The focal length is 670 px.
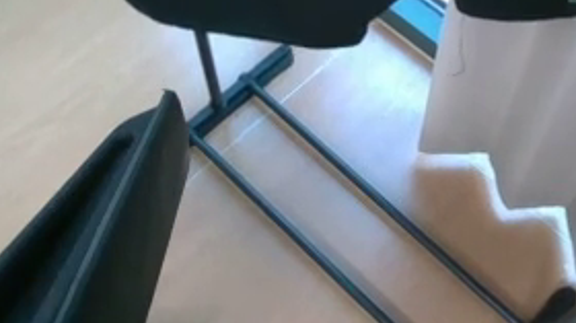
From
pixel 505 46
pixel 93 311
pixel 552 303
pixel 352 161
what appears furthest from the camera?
pixel 352 161

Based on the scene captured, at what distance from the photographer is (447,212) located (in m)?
1.278

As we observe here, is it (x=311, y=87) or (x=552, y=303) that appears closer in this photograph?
(x=552, y=303)

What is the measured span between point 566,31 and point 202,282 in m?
0.784

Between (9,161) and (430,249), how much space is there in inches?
32.59

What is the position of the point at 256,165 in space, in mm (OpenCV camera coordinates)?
(-57, 8, 1355)

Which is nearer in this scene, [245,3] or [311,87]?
[245,3]

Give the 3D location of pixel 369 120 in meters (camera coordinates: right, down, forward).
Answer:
(0.172, -0.086, 1.379)

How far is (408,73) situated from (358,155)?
22.5cm

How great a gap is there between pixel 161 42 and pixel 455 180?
2.260 ft

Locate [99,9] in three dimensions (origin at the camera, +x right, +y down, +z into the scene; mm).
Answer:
(-403, -334, 1529)

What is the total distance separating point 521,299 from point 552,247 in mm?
121

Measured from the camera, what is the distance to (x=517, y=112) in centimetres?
102.2

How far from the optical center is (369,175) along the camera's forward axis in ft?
4.345

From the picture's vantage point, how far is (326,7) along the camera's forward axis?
0.626 m

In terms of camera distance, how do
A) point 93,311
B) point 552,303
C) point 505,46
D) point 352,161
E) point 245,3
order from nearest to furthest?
point 93,311, point 245,3, point 505,46, point 552,303, point 352,161

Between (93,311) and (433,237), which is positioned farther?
(433,237)

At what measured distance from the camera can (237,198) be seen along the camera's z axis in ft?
4.352

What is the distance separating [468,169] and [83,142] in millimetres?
762

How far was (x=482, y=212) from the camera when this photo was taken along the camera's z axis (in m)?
1.272

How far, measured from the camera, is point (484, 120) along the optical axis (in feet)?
3.730

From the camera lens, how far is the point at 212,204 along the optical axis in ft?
4.350

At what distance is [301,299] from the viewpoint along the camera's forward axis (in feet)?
4.041
